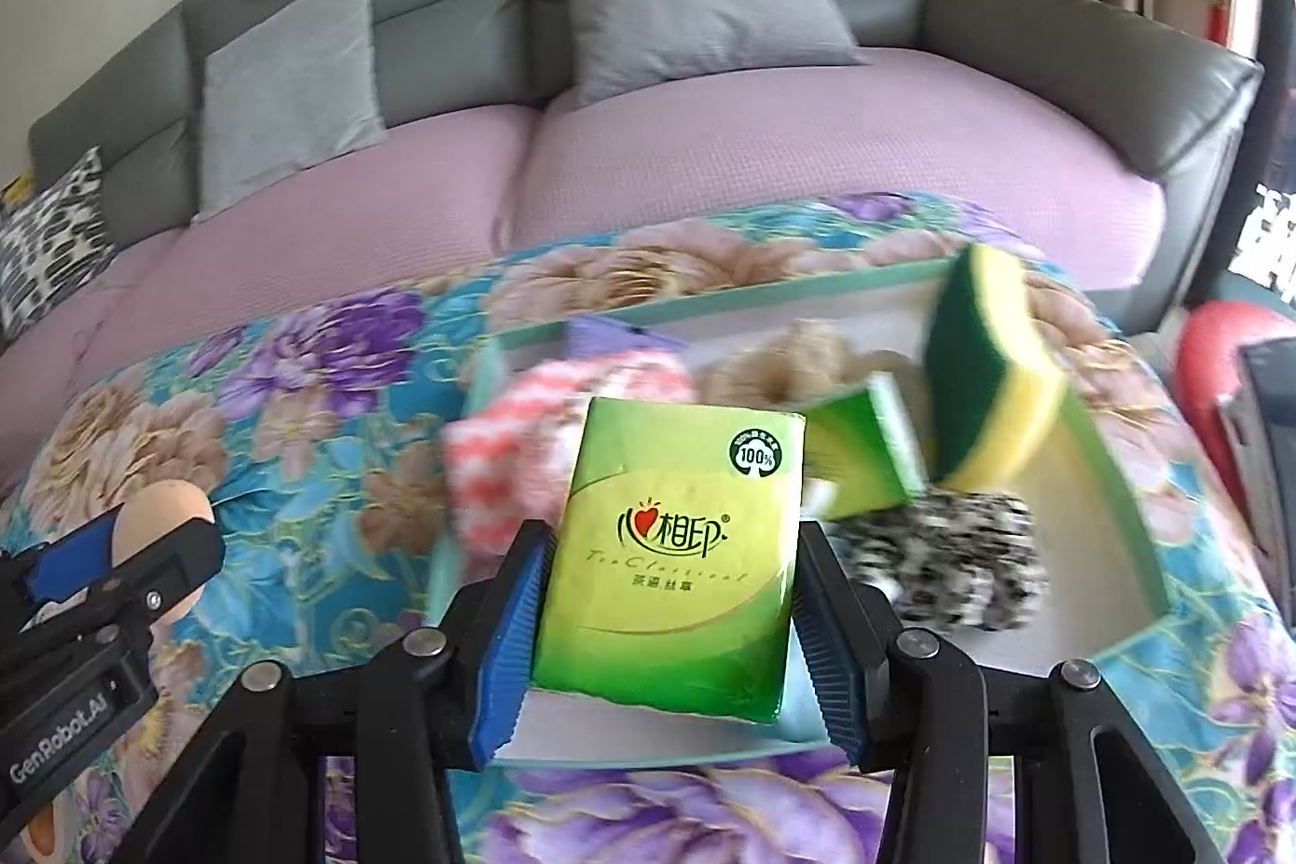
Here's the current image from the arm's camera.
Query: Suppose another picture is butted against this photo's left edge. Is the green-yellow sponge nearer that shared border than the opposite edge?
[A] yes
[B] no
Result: B
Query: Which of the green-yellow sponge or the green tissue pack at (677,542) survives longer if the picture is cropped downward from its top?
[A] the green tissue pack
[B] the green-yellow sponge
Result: A
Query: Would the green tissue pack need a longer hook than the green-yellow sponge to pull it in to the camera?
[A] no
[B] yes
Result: A
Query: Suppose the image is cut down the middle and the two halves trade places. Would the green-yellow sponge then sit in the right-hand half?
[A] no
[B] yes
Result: A
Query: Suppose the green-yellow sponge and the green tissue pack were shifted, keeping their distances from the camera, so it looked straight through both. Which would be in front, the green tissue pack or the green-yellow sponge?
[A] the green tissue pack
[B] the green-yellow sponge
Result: A
